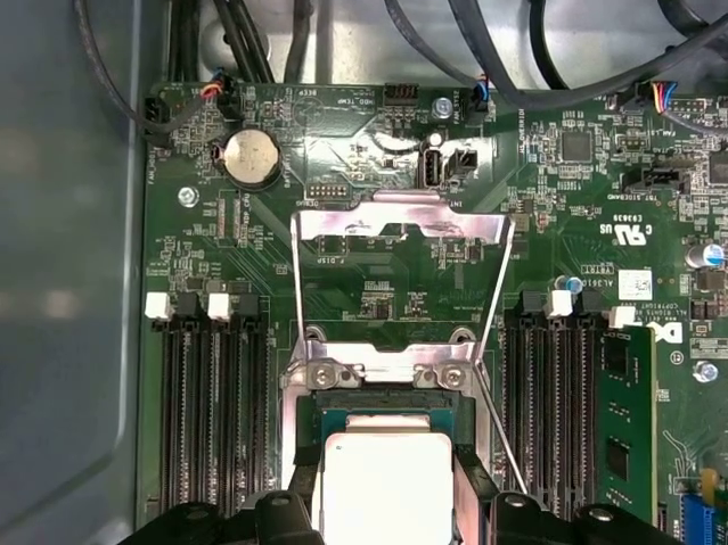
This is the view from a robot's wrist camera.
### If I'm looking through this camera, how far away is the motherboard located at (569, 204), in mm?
172 millimetres

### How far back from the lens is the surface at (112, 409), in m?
0.149 metres

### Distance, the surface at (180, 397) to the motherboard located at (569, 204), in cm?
16.1 centimetres

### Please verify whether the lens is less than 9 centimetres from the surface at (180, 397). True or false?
false

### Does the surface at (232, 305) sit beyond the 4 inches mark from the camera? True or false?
true

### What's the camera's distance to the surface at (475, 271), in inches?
6.7 inches

